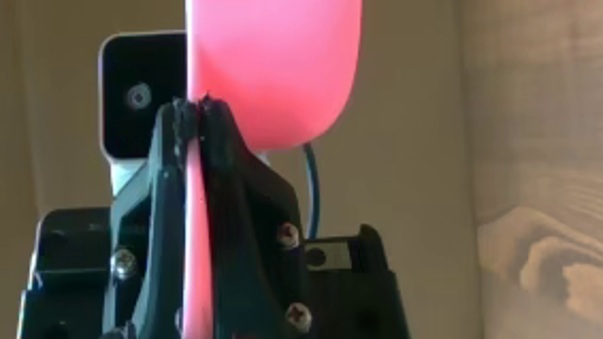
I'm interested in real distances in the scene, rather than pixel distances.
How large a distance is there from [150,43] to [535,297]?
2.510ft

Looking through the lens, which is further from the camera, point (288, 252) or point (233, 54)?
point (288, 252)

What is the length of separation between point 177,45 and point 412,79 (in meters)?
0.805

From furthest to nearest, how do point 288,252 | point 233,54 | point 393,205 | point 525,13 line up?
point 393,205 > point 525,13 > point 288,252 > point 233,54

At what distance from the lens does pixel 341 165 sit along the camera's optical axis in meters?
0.989

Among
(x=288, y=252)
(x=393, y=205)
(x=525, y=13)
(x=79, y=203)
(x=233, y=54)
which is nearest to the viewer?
(x=233, y=54)

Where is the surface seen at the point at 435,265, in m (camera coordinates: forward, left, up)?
(1.029, -0.181, -0.132)

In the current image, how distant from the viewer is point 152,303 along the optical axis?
11.7cm

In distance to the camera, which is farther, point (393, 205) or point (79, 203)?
point (393, 205)

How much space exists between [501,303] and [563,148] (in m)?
0.273

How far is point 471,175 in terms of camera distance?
100.8 centimetres

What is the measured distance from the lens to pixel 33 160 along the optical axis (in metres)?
0.911

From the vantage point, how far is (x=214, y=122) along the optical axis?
116mm

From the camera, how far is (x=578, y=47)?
729mm

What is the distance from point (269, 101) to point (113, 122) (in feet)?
0.295

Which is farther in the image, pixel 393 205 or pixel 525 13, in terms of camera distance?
pixel 393 205

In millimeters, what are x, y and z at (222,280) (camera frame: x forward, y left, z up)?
(119, 14, -19)

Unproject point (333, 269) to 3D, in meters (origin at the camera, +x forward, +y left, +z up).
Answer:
(0.202, -0.008, -0.028)

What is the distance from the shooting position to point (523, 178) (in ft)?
2.858

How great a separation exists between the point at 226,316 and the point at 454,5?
92.8 centimetres

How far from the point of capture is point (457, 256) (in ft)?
3.385

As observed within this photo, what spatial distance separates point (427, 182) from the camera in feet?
3.321

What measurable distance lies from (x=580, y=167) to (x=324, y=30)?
685 millimetres
